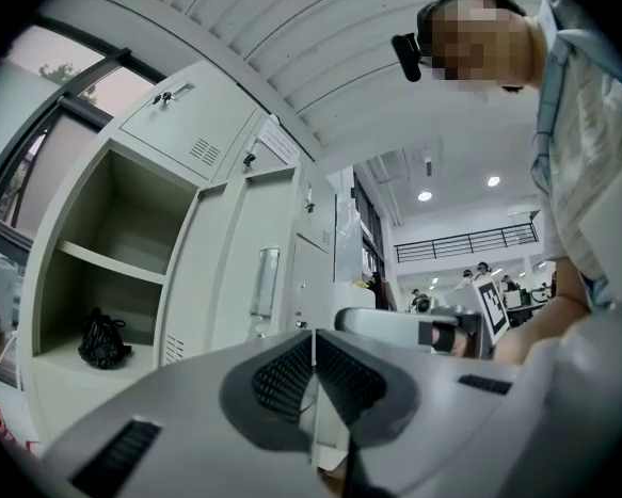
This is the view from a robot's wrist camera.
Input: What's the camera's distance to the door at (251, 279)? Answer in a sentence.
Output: Measured from the camera, the door at (251, 279) is 20.5 centimetres away.
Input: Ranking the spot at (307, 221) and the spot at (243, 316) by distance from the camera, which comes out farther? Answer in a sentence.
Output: From the camera's viewpoint, the farther of the spot at (307, 221) and the spot at (243, 316) is the spot at (307, 221).
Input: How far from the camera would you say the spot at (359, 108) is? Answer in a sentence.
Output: The estimated depth of the spot at (359, 108) from the camera is 120.7 centimetres.
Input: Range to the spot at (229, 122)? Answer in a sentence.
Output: The spot at (229, 122) lies at roughly 39.3 centimetres from the camera.
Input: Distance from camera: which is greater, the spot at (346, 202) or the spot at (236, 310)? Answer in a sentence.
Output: Of the spot at (346, 202) and the spot at (236, 310), the more remote from the camera is the spot at (346, 202).
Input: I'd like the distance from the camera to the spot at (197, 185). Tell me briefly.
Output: The depth of the spot at (197, 185) is 31.4 centimetres.
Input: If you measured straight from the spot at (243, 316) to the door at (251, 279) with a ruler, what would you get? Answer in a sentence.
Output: The 3D distance between the spot at (243, 316) and the door at (251, 279) comes to 4.8 centimetres.
